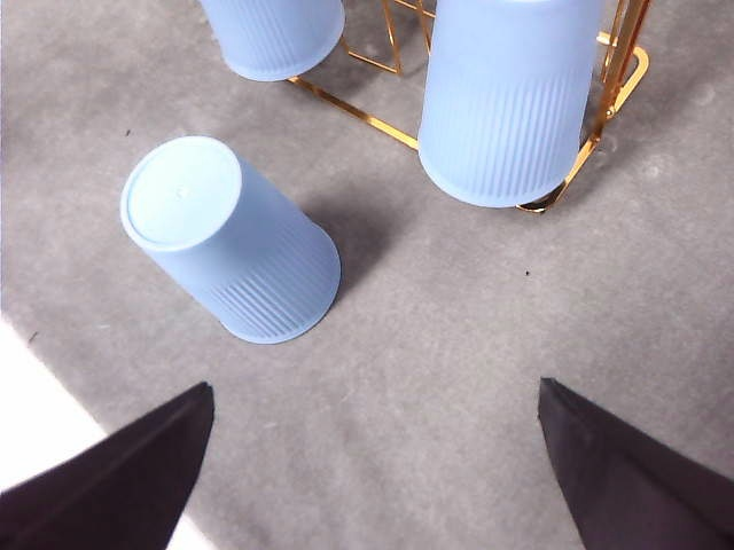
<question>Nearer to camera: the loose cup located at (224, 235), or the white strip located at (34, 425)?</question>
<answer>loose cup</answer>
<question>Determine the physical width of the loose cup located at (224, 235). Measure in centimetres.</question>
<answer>6.6</answer>
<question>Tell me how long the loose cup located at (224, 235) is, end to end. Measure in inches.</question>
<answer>4.9</answer>
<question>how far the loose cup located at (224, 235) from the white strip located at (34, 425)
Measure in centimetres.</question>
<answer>20.5</answer>
